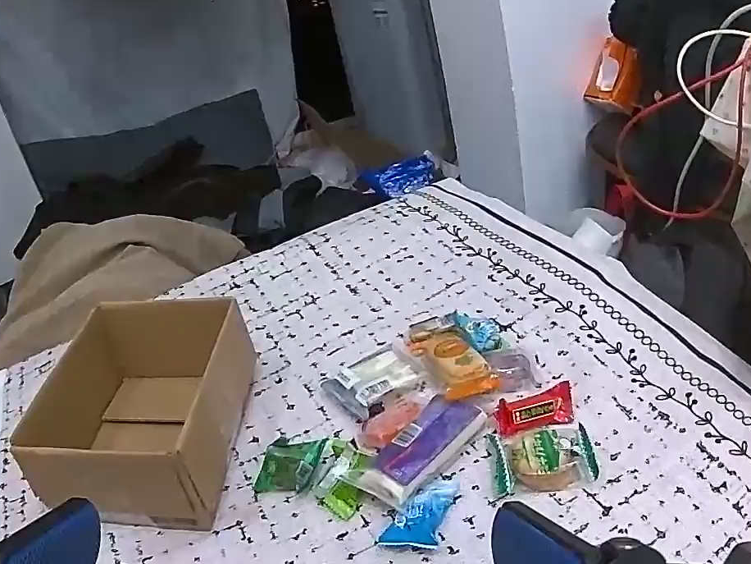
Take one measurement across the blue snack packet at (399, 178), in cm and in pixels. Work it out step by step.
Physical size ≈ 17.2 cm
Endpoints: (370, 188), (437, 166)
Size in the image = √((437 − 370)² + (188 − 166)²) = 71 px
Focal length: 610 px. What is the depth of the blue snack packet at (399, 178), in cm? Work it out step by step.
Depth = focal length × physical size / size in the image = 610 × 17.2 / 71 = 147.8 cm
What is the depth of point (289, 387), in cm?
59.4
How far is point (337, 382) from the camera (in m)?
0.551
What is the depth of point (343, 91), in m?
2.179
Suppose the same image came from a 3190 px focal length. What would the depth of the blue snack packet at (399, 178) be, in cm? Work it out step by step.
Depth = focal length × physical size / size in the image = 3190 × 17.2 / 71 = 772.8 cm
